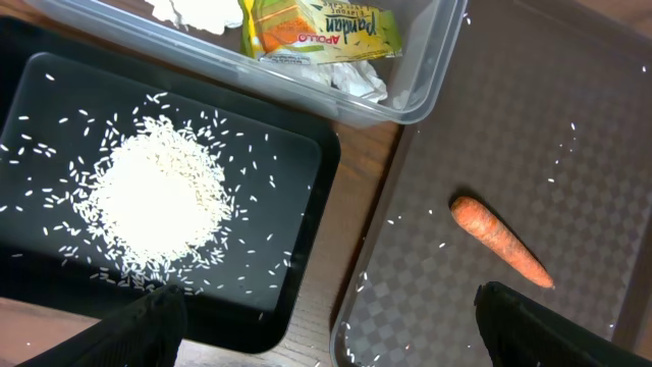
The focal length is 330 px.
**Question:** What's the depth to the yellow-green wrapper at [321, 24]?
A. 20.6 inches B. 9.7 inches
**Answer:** B.

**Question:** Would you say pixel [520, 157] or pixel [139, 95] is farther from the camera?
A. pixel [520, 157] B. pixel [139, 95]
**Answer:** A.

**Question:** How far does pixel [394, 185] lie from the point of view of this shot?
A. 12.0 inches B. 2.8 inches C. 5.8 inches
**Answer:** A.

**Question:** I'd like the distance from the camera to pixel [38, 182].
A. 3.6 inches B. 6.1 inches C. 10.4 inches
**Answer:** C.

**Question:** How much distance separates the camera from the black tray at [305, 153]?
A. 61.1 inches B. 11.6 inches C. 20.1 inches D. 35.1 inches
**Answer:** B.

